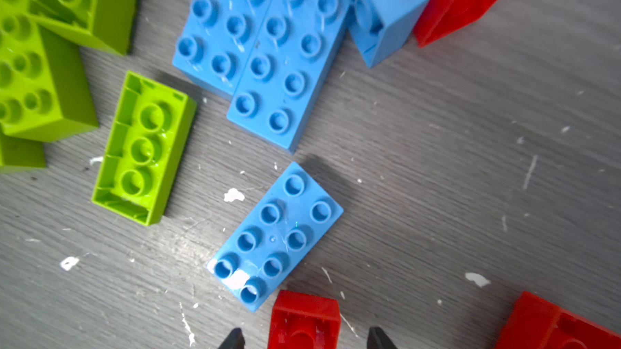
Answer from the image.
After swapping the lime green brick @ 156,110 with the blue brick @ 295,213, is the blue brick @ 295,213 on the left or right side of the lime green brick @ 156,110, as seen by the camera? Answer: left
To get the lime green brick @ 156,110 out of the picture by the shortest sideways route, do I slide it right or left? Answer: left
